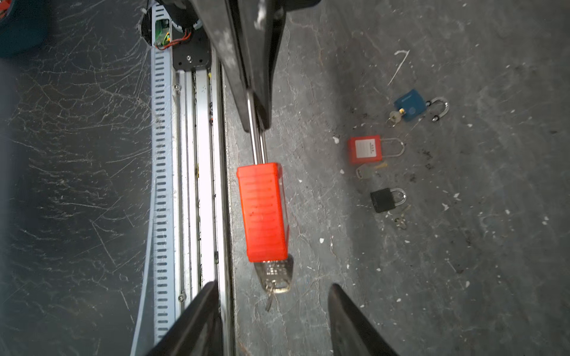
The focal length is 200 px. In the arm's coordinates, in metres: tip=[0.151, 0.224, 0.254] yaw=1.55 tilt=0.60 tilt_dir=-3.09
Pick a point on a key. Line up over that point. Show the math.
Key: pixel (365, 171)
Going straight down, the gripper lands at: (271, 280)
Gap right in the picture ≈ 0.147 m
Gap up in the picture ≈ 0.090 m
Picture right, in the arm's axes = (cos(yaw), sin(yaw)) = (cos(1.55), sin(1.55)) = (0.021, 1.000)
Picture up, in the arm's axes = (-sin(yaw), cos(yaw)) = (-1.000, 0.021)
Move = gap right × picture right + gap up × picture up = 0.147 × (0.021, 1.000) + 0.090 × (-1.000, 0.021) = (-0.087, 0.149) m
Target = tip + move = (0.151, 0.224) + (-0.087, 0.149) = (0.064, 0.373) m
Distance to move = √((-0.087)² + 0.149²) = 0.173 m
Lined up before the move (within 0.02 m)? 0.173 ≥ 0.02, so no
